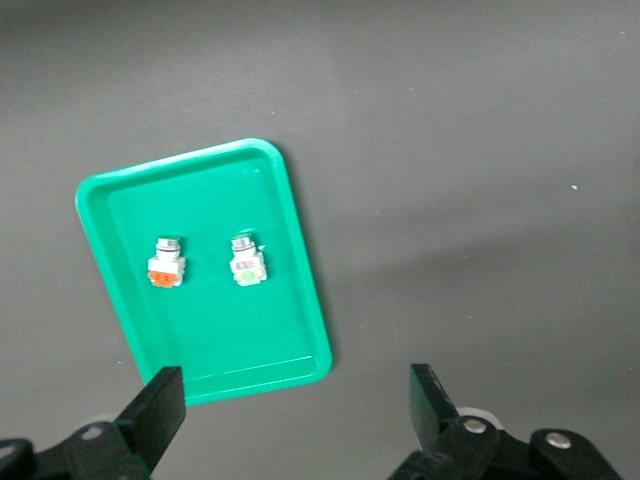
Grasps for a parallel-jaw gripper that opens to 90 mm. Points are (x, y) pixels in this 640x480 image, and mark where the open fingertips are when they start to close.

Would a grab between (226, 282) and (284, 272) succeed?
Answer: Yes

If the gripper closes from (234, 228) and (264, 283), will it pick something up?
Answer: Yes

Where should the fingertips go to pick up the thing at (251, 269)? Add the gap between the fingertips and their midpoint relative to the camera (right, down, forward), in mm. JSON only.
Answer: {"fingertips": [[227, 260], [271, 252]], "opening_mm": 60, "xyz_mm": [-96, 16, 509]}

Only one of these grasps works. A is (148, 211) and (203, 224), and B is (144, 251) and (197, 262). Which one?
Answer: B

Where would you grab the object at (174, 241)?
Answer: [[148, 254], [193, 261]]

